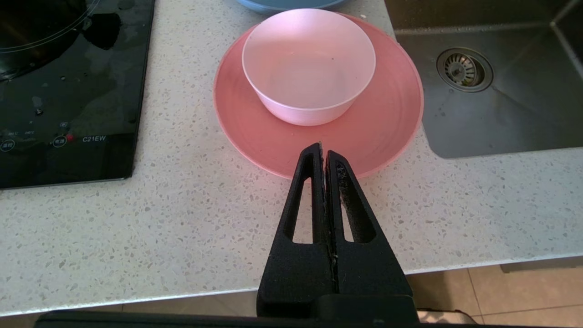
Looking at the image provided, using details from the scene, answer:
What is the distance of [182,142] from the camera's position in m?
0.269

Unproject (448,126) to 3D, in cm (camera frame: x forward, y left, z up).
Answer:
(29.4, -15.7, 4.2)

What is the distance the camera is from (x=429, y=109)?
0.995ft

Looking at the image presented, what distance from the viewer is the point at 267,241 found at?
240mm

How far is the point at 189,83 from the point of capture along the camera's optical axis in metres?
0.294

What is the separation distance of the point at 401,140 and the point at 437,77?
0.406ft

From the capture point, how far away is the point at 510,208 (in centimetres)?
25.8

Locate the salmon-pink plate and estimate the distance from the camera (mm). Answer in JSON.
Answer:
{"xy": [386, 123], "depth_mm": 263}

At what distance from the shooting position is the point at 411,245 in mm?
242

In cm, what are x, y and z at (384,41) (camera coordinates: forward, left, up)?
(29.7, -9.4, 12.9)

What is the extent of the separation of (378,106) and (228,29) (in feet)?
0.613

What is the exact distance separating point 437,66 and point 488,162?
123 mm

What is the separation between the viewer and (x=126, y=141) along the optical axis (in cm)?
26.3

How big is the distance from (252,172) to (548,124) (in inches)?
11.95

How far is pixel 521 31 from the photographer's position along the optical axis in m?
0.353
